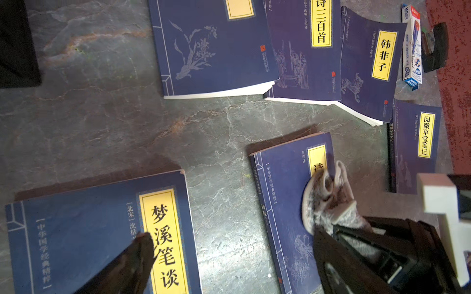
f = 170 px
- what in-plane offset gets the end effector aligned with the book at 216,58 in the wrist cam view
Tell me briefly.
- Adjust 1.9cm to the left and 8.6cm up.
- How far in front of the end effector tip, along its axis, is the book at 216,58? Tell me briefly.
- Estimated 14.8cm.
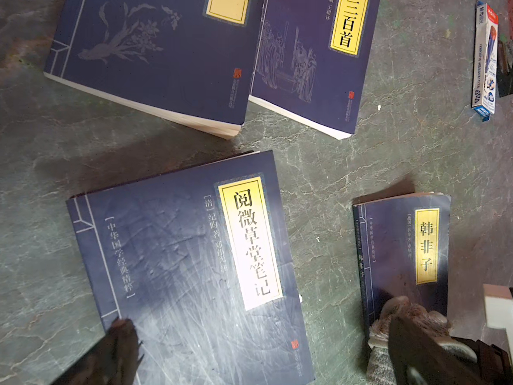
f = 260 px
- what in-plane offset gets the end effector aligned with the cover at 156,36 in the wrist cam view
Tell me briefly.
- Adjust 7.8cm to the left and 9.0cm up.
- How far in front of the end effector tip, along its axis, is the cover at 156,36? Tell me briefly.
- Estimated 15.2cm.
